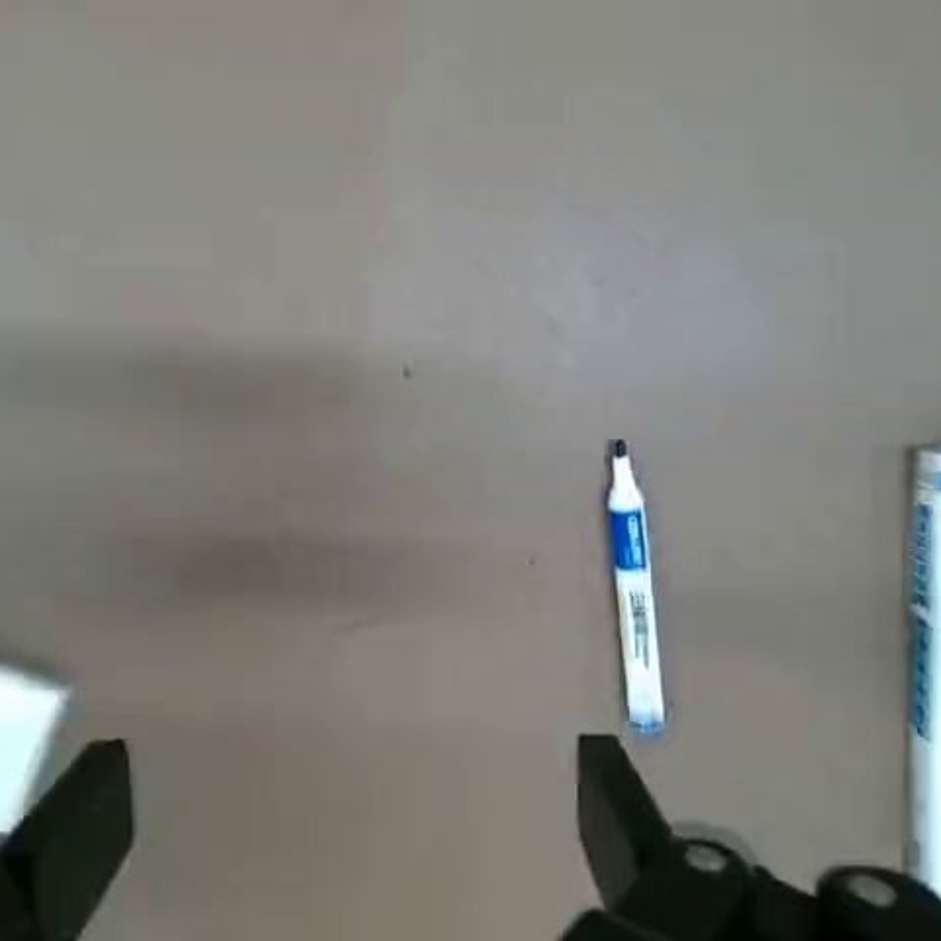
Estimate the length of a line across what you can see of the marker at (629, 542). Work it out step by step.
Real size ≈ 14.1 cm
Edges: (619, 439), (648, 734)
Size in the image = √((648 − 619)² + (734 − 439)²) = 296 px
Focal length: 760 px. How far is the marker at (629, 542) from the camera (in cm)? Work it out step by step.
Distance from the camera = focal length × real size / size in the image = 760 × 14.1 / 296 = 36.2 cm
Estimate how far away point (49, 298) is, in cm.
33.2
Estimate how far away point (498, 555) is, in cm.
34.9
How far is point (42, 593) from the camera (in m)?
0.352
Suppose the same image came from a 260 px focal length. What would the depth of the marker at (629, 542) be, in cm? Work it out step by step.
Distance from the camera = focal length × real size / size in the image = 260 × 14.1 / 296 = 12.4 cm
